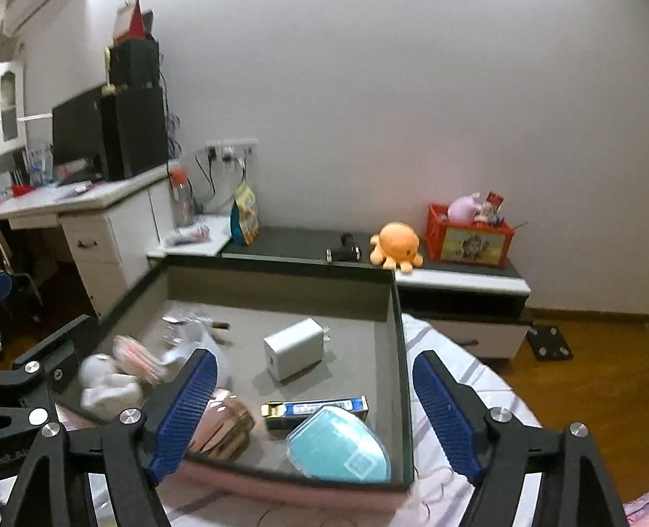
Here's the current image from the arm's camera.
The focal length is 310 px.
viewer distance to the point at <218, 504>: 0.15 metres
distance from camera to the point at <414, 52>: 0.94 metres
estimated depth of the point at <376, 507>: 0.15 metres
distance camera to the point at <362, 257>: 1.11 metres
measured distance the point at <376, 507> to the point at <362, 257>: 0.98 metres
